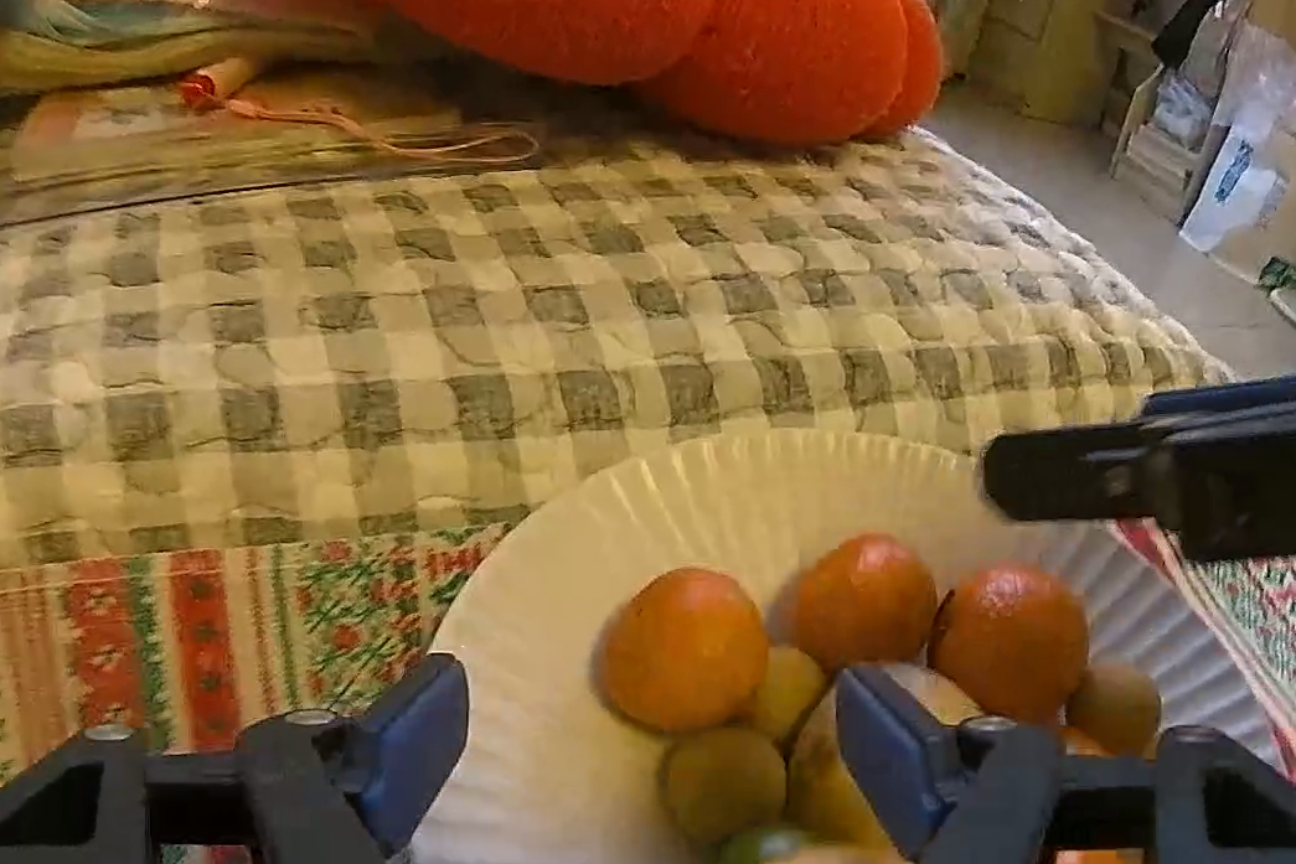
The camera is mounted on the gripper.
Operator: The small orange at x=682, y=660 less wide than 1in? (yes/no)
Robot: No
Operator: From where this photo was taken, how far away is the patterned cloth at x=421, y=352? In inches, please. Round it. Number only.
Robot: 10
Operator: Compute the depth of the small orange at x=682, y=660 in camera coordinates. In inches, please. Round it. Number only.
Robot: 8
